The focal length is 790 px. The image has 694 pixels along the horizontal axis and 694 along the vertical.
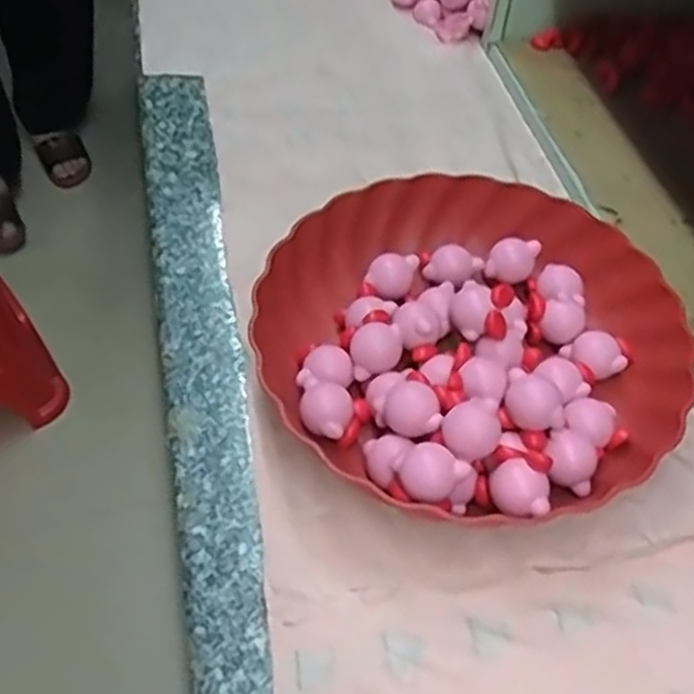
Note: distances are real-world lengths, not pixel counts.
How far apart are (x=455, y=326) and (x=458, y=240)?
0.329 ft

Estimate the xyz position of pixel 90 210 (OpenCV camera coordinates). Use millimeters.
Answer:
(-588, -314, 1815)

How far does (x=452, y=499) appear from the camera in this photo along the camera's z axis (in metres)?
0.40

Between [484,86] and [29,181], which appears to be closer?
[484,86]

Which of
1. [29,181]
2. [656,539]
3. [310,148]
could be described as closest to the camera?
[656,539]

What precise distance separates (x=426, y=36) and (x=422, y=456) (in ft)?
1.60

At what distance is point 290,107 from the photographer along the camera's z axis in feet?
2.20

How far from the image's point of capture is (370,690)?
37.2 centimetres

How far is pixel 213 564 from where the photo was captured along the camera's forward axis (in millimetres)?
406

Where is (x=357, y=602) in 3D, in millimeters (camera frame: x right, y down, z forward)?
(5, 127, 395)

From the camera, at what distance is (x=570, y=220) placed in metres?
0.52

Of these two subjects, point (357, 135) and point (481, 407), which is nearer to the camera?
point (481, 407)

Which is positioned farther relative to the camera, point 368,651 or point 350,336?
point 350,336

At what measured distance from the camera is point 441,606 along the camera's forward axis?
39.6cm

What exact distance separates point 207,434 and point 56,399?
40.64 inches

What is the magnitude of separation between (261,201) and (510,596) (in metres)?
0.33

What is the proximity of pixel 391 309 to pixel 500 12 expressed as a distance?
0.38m

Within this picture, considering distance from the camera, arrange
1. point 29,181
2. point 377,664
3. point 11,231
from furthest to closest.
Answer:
point 29,181
point 11,231
point 377,664

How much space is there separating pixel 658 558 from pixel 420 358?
0.17 meters

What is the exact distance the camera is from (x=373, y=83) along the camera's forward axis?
2.256ft

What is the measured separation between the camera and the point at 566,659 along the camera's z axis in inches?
15.01

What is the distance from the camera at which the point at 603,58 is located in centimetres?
70.0

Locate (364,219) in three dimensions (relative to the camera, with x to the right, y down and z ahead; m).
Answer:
(0.011, -0.085, 0.523)
